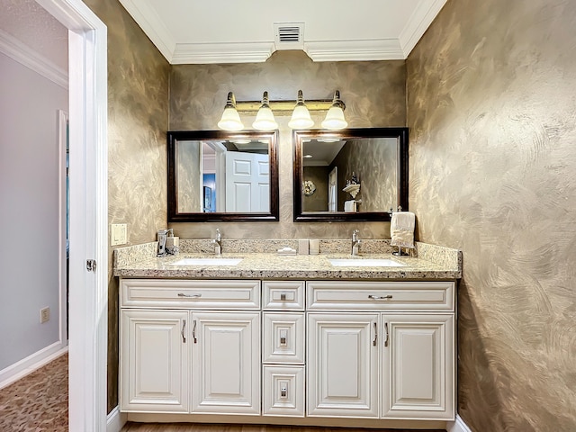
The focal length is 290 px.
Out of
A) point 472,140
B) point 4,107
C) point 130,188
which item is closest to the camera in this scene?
point 472,140

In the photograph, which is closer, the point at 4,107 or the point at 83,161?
the point at 83,161

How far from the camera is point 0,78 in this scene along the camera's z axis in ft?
6.89

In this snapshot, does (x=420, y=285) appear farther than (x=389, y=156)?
No

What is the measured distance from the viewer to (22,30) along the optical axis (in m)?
1.97

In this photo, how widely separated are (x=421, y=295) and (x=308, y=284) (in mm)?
593

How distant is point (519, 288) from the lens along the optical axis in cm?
112

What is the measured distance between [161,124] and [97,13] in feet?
2.50

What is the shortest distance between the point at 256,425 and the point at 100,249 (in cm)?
127

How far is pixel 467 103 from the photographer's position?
4.71ft

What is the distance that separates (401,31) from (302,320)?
200cm

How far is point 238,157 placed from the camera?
2.26m

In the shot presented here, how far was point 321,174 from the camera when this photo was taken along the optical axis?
7.29ft

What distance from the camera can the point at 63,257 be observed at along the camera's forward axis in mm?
2525

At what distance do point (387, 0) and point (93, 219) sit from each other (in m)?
2.02

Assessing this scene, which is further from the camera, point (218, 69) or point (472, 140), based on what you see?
point (218, 69)

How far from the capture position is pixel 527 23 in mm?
1059

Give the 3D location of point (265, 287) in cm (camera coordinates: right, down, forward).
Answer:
(-12, 38, 157)

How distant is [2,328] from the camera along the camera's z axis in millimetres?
2078

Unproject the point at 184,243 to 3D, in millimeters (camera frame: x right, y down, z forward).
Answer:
(-786, 208, 2225)

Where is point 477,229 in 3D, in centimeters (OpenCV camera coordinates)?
(88, 6, 137)

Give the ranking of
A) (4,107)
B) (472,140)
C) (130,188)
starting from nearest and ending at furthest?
(472,140) → (130,188) → (4,107)

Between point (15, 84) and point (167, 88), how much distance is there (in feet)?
3.65
